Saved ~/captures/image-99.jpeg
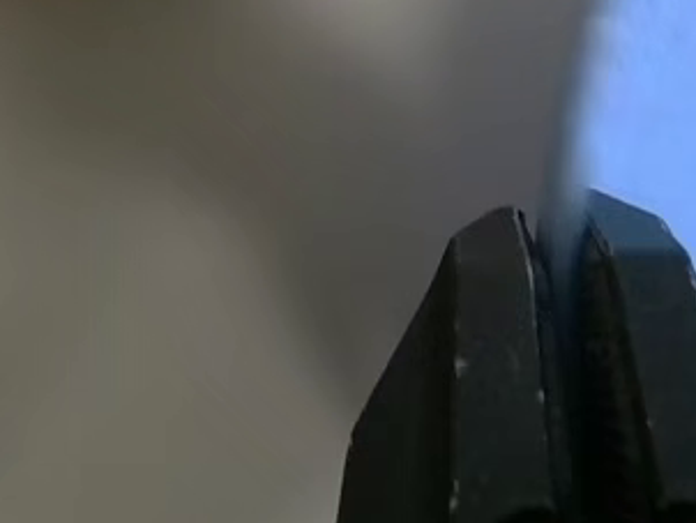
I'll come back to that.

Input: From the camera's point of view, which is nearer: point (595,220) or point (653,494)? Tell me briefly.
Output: Point (653,494).
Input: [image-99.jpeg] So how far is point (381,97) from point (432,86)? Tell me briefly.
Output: Roughly 8 millimetres in a straight line.
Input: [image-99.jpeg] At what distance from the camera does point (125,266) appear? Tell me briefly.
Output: Estimated at 102 millimetres.
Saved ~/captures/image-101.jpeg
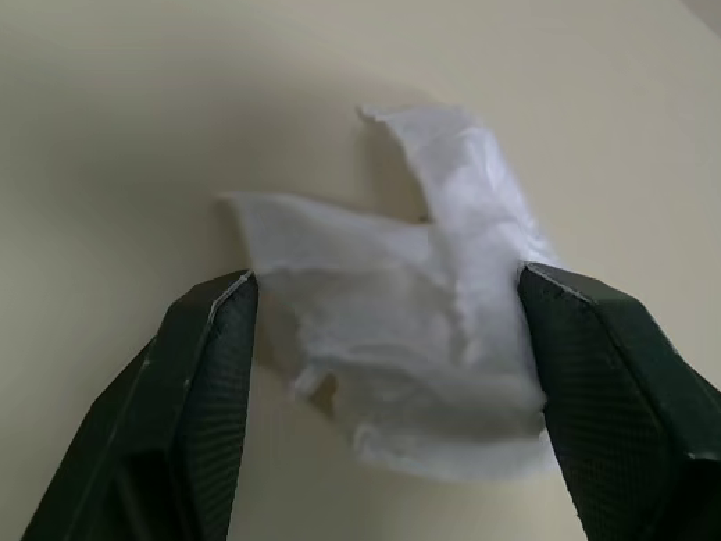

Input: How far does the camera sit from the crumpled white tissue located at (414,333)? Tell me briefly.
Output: 89 millimetres.
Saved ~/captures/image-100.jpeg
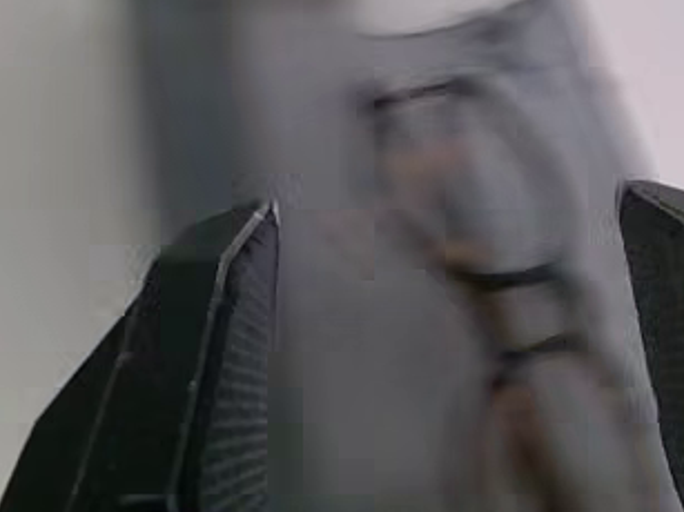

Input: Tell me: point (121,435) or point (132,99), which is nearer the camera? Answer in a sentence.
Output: That's point (121,435).
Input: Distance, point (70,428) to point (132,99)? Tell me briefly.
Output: Close to 137 millimetres.
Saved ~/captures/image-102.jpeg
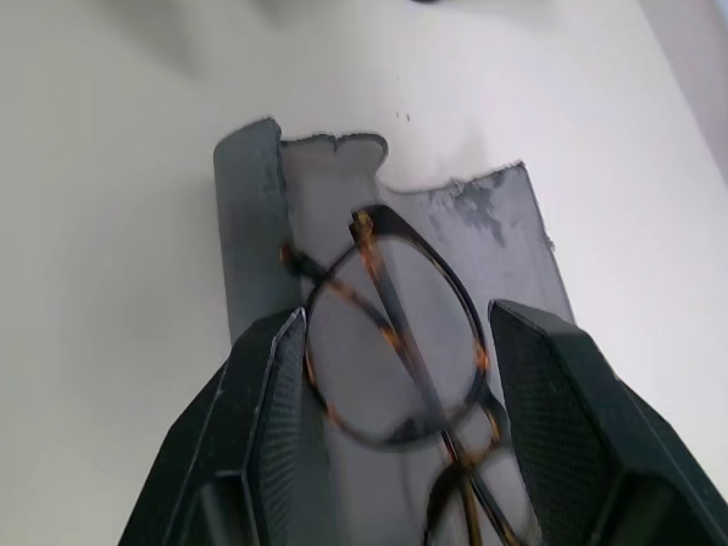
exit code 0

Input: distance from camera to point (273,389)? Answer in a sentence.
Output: Its depth is about 70 millimetres.
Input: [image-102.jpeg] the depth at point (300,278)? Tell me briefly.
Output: About 112 millimetres.
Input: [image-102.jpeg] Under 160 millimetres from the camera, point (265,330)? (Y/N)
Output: Y
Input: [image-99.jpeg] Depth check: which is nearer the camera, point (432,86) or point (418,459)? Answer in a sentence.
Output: The closer one is point (418,459).
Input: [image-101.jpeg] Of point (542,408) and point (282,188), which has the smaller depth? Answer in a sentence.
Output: Point (542,408) sits closer.
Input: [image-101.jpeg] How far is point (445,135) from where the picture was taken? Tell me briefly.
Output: Close to 119 millimetres.
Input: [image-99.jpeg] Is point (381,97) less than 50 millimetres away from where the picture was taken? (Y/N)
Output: N
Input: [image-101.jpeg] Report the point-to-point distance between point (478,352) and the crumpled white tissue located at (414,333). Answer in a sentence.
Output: I'd say 10 millimetres.
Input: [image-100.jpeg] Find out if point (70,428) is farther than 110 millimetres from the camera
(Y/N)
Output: N
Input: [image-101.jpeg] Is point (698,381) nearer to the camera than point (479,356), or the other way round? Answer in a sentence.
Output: The closer one is point (698,381).
